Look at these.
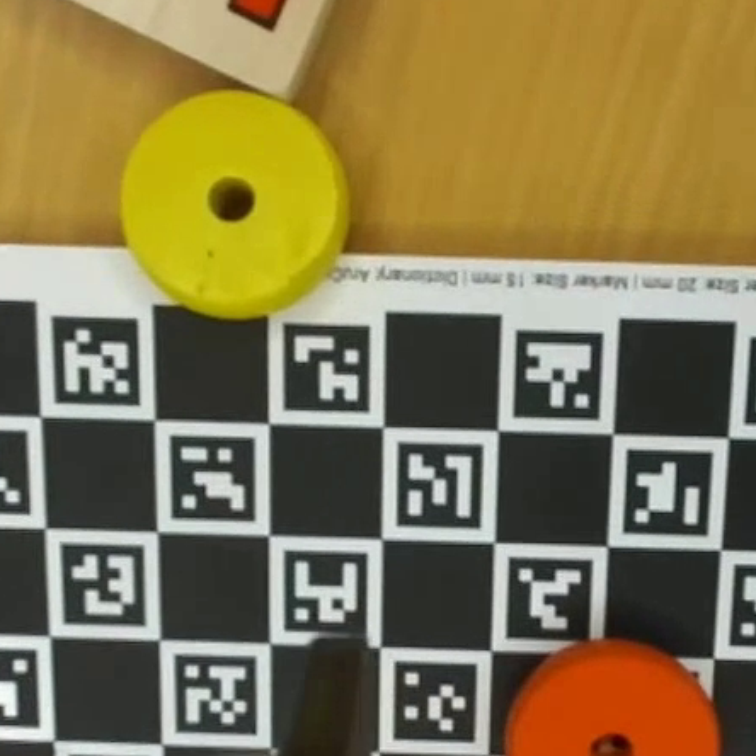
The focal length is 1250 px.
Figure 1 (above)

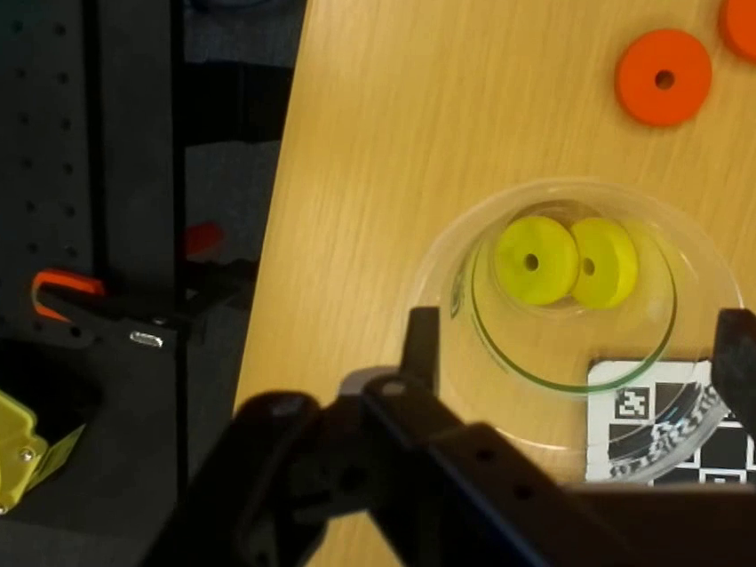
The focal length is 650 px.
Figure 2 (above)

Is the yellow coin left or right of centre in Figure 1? Left
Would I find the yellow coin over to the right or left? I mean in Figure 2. Right
